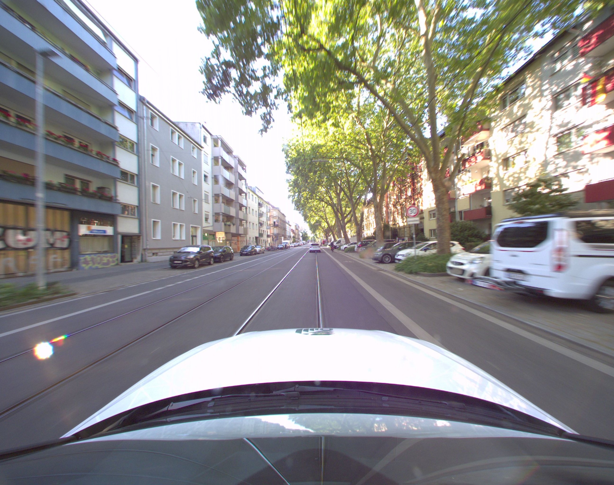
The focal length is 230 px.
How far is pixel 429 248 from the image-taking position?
532 inches

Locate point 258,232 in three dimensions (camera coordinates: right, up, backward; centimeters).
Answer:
(-1388, 214, -5984)

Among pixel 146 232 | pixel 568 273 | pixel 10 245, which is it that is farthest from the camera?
pixel 146 232

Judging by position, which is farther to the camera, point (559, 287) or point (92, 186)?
point (92, 186)

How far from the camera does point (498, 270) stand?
5.99 meters

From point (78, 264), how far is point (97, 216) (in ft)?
11.4

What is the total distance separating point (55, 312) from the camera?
5677 millimetres

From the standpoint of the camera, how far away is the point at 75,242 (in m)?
14.4

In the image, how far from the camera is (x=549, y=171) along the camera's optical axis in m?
16.6

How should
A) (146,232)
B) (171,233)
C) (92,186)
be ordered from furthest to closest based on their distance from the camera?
1. (171,233)
2. (146,232)
3. (92,186)

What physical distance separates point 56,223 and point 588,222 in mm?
22327

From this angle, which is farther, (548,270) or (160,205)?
(160,205)

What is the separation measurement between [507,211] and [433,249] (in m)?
13.9

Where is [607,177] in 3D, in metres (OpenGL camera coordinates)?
(17.15, 3.63, -13.32)

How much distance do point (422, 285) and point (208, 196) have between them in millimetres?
31994

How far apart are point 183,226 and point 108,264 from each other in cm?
1009

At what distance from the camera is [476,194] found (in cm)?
2469

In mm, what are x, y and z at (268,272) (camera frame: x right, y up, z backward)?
(-2194, -1581, -11679)

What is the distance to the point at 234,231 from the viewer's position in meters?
38.9

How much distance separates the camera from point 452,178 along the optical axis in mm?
11091

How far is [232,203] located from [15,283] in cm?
3261

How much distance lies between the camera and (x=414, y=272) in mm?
10287

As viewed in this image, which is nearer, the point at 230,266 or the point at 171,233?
the point at 230,266
